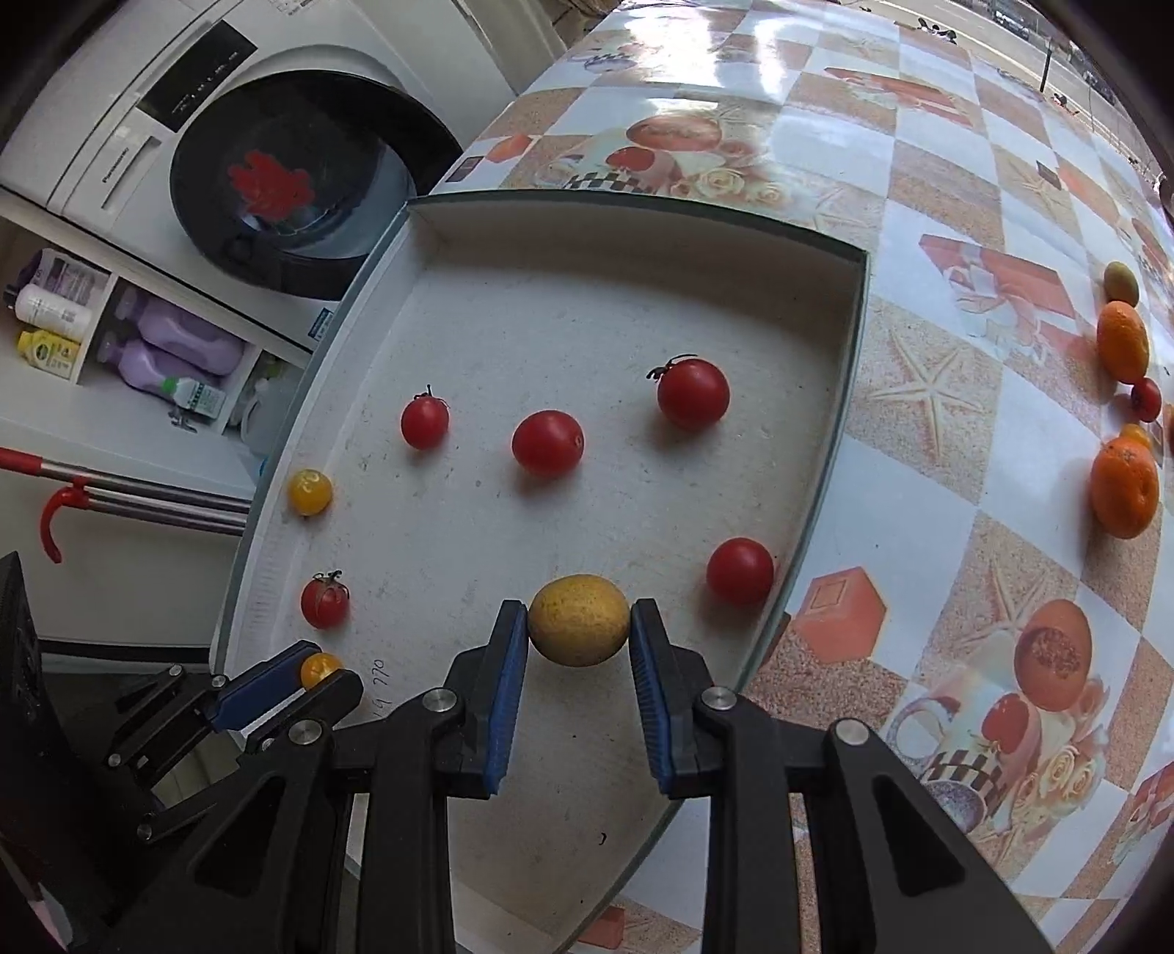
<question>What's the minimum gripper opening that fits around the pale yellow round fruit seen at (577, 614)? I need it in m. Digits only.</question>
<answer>0.026</answer>
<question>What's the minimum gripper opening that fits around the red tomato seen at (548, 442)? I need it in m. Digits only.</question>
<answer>0.023</answer>
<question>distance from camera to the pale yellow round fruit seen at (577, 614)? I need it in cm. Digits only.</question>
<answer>10.9</answer>
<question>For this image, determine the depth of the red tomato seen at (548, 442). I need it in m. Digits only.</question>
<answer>0.141</answer>
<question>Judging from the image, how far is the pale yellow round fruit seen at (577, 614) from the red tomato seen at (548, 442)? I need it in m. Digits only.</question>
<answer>0.057</answer>
